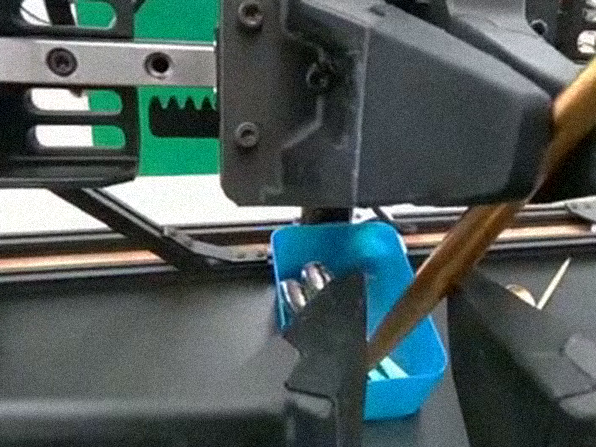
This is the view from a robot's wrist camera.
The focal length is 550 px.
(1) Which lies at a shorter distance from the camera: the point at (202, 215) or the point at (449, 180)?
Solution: The closer one is the point at (449, 180).
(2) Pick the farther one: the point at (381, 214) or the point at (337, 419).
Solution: The point at (381, 214) sits farther back.
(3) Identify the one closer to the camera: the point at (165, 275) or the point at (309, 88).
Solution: the point at (309, 88)
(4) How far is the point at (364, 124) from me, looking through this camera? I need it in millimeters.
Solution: The point at (364, 124) sits about 90 millimetres away.
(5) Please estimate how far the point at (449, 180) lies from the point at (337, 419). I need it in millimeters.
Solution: The distance is about 35 millimetres.
